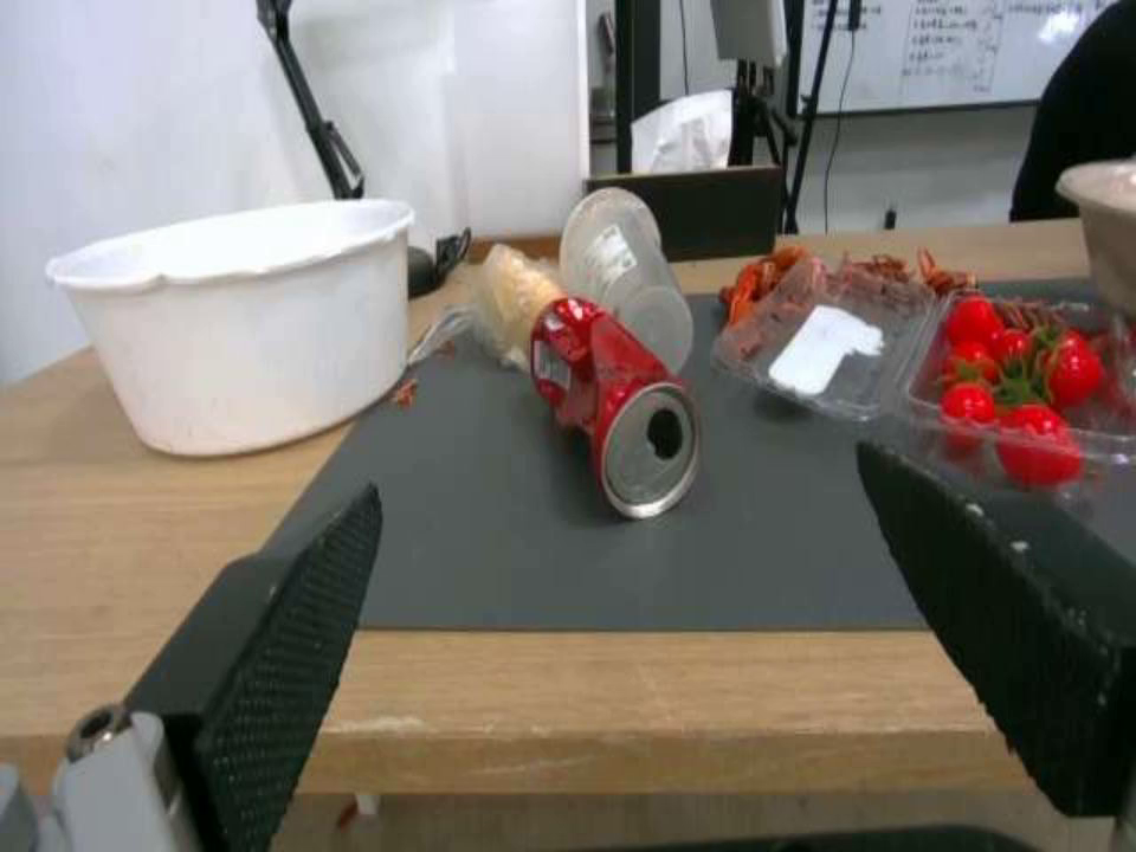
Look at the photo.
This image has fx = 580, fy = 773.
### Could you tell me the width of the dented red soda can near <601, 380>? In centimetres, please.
5.2 cm.

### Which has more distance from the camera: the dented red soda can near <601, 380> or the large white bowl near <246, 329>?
The large white bowl.

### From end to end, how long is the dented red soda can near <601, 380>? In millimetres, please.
133 mm.

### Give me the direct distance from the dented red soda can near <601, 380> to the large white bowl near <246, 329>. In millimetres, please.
210 mm.

